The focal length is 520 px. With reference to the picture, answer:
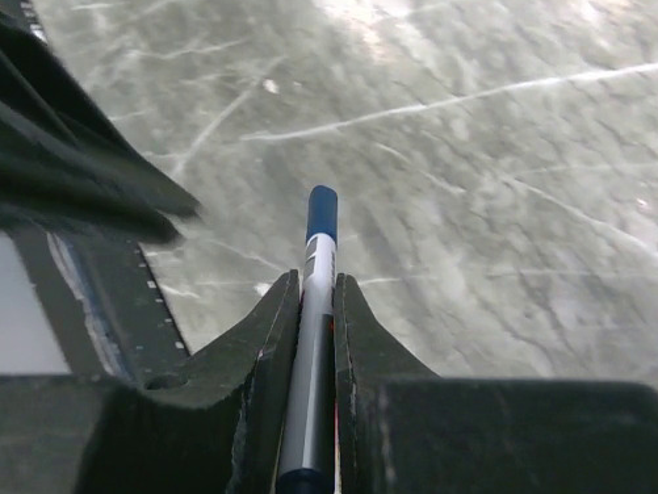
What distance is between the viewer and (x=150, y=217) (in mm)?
164

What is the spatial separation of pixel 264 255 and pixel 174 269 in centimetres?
6.9

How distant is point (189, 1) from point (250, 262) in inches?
5.63

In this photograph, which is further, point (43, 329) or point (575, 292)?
point (43, 329)

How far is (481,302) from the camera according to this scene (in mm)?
224

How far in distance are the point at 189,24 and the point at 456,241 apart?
18.2cm

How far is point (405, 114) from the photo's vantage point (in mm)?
225

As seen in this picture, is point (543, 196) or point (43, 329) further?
point (43, 329)

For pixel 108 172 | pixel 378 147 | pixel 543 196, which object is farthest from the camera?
pixel 378 147

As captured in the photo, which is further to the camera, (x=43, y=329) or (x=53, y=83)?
(x=43, y=329)

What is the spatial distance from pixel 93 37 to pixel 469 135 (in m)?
0.24

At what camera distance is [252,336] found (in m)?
0.10

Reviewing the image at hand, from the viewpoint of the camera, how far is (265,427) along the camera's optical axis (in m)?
0.09

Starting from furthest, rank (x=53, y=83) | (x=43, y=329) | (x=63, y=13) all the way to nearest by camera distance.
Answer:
1. (x=43, y=329)
2. (x=63, y=13)
3. (x=53, y=83)

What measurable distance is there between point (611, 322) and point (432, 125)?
10.6 centimetres

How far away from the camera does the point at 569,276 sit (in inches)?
8.05

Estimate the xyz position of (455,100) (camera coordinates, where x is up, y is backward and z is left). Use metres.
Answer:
(0.061, -0.213, -0.053)

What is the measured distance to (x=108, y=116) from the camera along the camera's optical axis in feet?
1.04

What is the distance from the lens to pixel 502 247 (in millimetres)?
215

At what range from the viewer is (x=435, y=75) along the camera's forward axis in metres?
0.21

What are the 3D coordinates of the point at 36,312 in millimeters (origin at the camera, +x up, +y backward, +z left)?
(-48, -388, 218)

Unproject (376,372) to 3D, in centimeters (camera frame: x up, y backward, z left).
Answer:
(-2.0, -8.3, -0.8)

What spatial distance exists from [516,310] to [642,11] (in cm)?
12.2
